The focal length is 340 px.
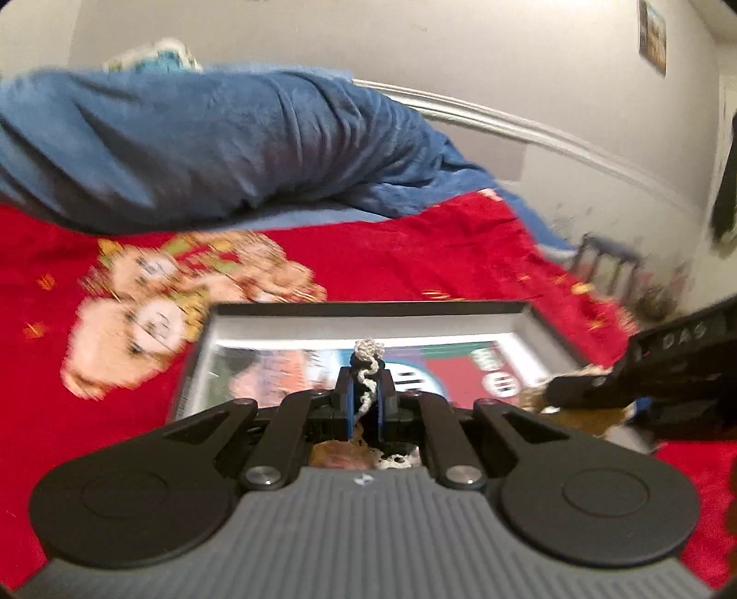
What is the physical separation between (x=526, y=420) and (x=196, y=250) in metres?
0.468

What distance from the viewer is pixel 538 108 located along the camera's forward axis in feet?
3.681

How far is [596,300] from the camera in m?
0.431

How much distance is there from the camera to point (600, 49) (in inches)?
39.76

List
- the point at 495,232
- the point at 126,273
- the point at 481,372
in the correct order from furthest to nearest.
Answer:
1. the point at 495,232
2. the point at 126,273
3. the point at 481,372

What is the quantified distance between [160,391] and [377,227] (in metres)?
0.461

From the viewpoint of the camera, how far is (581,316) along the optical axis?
411mm

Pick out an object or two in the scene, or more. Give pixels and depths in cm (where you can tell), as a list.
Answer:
- rolled blue blanket (207, 148): 46.8 cm
- stool (612, 249): 113.6 cm
- thin white crocheted cord (368, 385)

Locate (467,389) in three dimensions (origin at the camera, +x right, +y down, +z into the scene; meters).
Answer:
(0.084, 0.078, 0.264)

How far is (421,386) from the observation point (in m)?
0.263

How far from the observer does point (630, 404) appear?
0.134 metres

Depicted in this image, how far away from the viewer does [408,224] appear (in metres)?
0.641

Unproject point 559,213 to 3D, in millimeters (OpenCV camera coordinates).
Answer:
(879, -362, 1348)

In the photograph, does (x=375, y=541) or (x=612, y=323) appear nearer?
(x=375, y=541)

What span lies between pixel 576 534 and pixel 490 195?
0.726 metres

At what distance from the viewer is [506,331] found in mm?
344

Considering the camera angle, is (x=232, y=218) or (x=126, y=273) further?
(x=232, y=218)

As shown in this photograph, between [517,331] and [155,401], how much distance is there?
35.0cm
